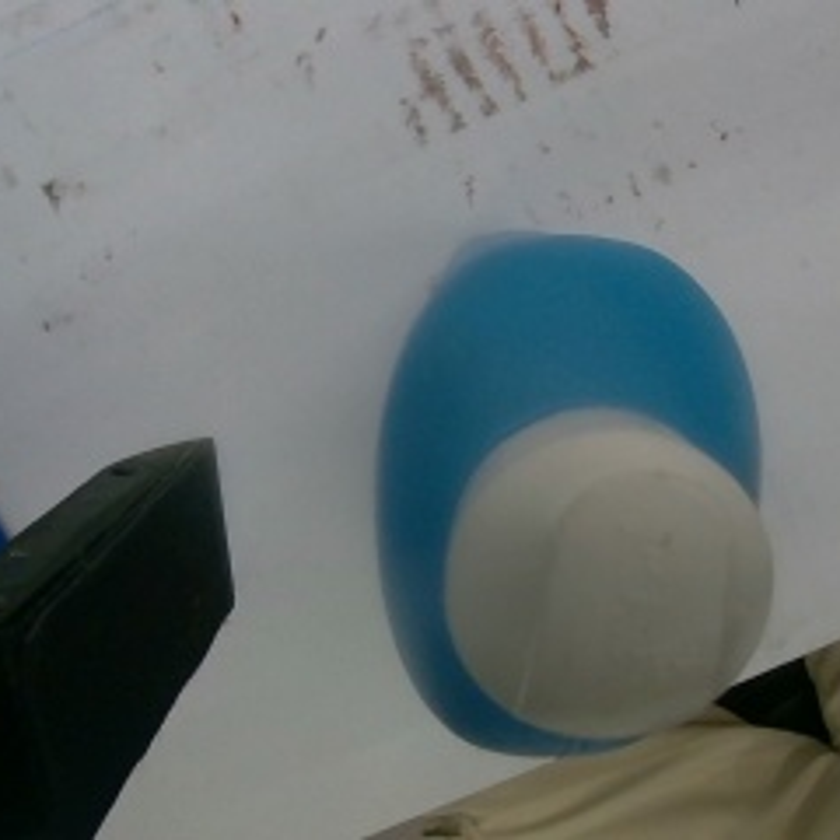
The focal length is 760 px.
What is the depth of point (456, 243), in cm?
24.9
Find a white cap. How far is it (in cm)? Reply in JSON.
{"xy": [610, 558], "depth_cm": 6.5}
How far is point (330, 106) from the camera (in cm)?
23.7
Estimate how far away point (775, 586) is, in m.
0.286
